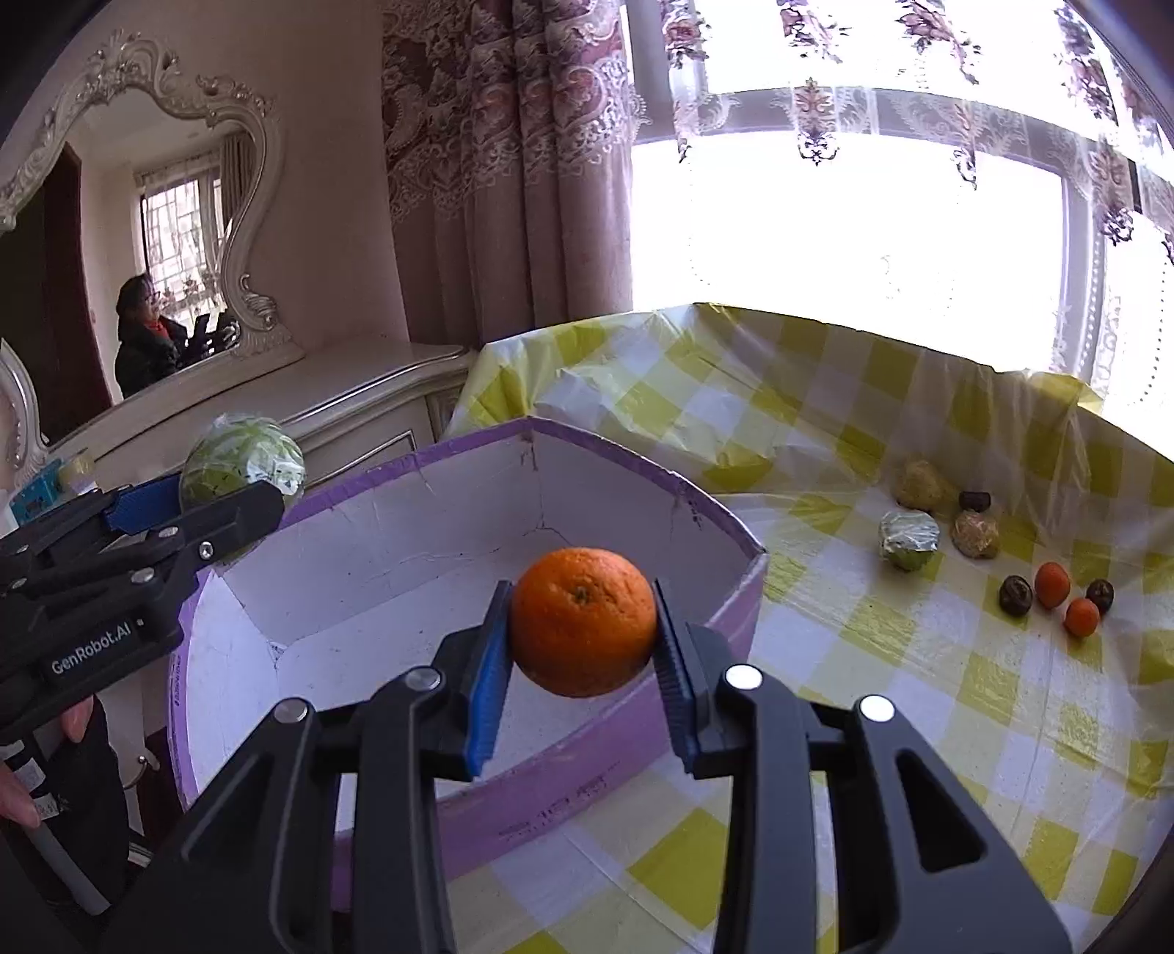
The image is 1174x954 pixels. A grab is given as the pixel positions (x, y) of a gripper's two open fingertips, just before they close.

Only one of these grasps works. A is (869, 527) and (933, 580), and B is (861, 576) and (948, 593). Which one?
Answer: A

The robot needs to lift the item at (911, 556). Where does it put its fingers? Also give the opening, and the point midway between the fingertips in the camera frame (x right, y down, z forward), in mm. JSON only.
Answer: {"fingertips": [[865, 543], [938, 560]], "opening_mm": 80, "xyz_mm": [292, 63, 341]}

